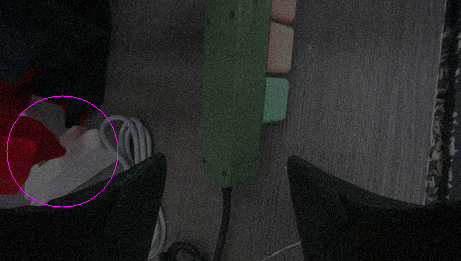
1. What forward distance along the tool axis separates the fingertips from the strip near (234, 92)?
4.2 centimeters
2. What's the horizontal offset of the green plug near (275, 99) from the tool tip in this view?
4.3 centimeters to the right
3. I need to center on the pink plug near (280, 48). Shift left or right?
right
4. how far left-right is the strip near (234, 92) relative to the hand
0.5 centimeters to the right
